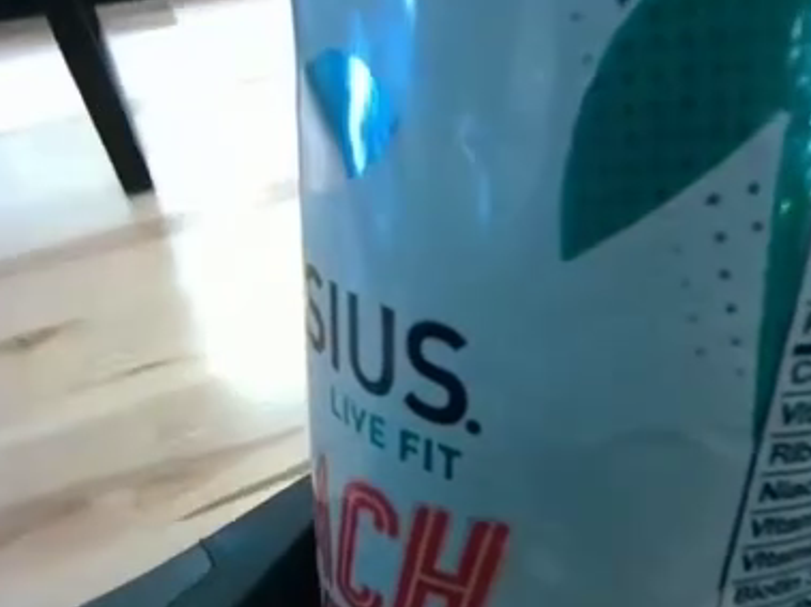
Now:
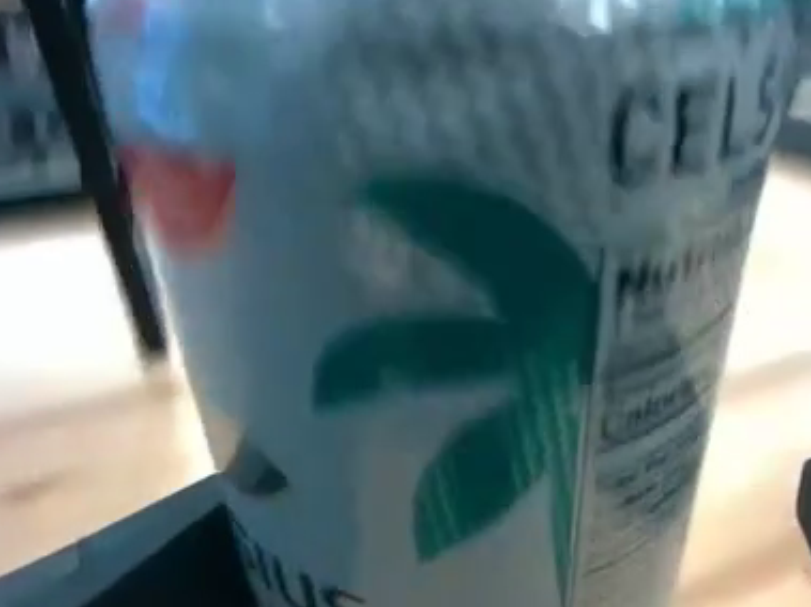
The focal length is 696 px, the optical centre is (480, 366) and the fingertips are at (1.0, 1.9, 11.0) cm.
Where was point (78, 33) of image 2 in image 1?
out of view
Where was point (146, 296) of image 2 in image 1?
[124, 121]
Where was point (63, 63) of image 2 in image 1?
out of view
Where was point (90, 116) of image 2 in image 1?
out of view
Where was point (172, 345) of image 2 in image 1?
[158, 176]
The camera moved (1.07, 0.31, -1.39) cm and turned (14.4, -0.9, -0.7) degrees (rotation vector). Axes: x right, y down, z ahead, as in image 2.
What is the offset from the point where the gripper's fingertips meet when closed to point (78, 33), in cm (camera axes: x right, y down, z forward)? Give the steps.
In image 1: out of view, so can't triangulate
Depth by eye ~ 22.2 cm
Right of the camera ~ -13.0 cm
Down from the camera ~ -10.8 cm
Offset = (right, down, depth) - fingertips = (-13.0, -10.8, 22.2) - (1.0, 1.9, 11.0) = (-14.0, -12.7, 11.2) cm
If I closed now, would that point be between the fingertips? no
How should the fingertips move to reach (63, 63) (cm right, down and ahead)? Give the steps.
In image 1: out of view, so can't triangulate
Depth by eye ~ 22.3 cm
Right of the camera ~ -13.6 cm
Down from the camera ~ -9.9 cm
Offset = (right, down, depth) - fingertips = (-13.6, -9.9, 22.3) - (1.0, 1.9, 11.0) = (-14.6, -11.8, 11.3) cm
If I closed now, would that point be between the fingertips? no
